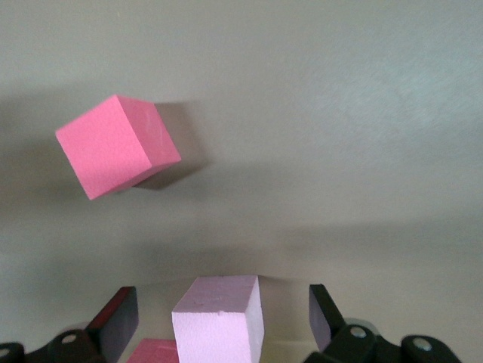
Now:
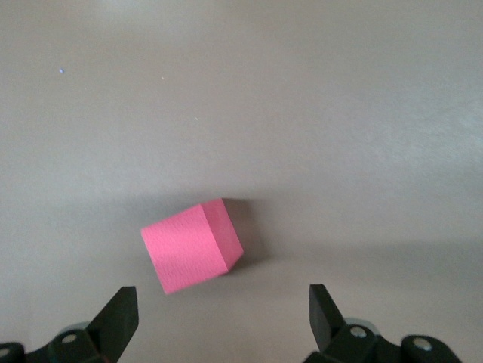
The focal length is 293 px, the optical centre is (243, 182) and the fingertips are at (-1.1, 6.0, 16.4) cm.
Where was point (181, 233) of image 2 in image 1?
[100, 132]
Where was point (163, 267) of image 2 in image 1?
[85, 171]
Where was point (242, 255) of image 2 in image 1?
[178, 163]
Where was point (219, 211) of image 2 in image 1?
[148, 114]
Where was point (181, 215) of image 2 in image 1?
[96, 110]
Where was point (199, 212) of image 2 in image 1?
[116, 105]
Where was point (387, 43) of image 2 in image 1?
out of view
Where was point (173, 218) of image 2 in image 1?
[88, 115]
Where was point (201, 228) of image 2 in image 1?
[121, 125]
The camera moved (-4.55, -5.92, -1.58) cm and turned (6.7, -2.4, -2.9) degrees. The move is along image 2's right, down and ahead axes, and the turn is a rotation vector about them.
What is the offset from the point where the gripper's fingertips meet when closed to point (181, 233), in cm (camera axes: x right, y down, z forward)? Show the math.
In image 1: (100, 132)
Lens distortion: small
Corrected for the turn = (100, 132) rotated by (-6.7, 2.4, 2.9) degrees = (119, 161)
Parallax in y = 161 - 233 = -72 px
Pixels from centre = 161 - 182 = -21 px
Depth = (focal length · move down - pixels from centre · move ahead) / parallax = (293 · (-5.92) - (-21) · (-1.58)) / (-72) = (-1734.56 - 33.18) / (-72) = -1767.74 / (-72) = 24.6 cm
Right of the camera = (x - centre x) · depth / focal length = (181 - 243) · 24.6 / 293 = -5.2 cm
Down from the camera = (y - centre y) · depth / focal length = (233 - 182) · 24.6 / 293 = 4.3 cm
Offset = (right, down, depth) - fingertips = (-5.2, 4.3, 24.6) - (-1.1, 6.0, 16.4) = (-4.1, -1.7, 8.2) cm
Between the fingers? no
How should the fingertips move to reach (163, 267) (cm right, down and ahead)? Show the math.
In image 1: (85, 171)
Lens distortion: small
Corrected for the turn = (85, 171) rotated by (-6.7, 2.4, 2.9) degrees = (100, 198)
Parallax in y = 198 - 267 = -69 px
Pixels from centre = 198 - 182 = 16 px
Depth = (focal length · move down - pixels from centre · move ahead) / parallax = (293 · (-5.92) - 16 · (-1.58)) / (-69) = (-1734.56 - (-25.28)) / (-69) = -1709.28 / (-69) = 24.8 cm
Right of the camera = (x - centre x) · depth / focal length = (163 - 243) · 24.8 / 293 = -6.8 cm
Down from the camera = (y - centre y) · depth / focal length = (267 - 182) · 24.8 / 293 = 7.2 cm
Offset = (right, down, depth) - fingertips = (-6.8, 7.2, 24.8) - (-1.1, 6.0, 16.4) = (-5.7, 1.2, 8.4) cm
Between the fingers? no
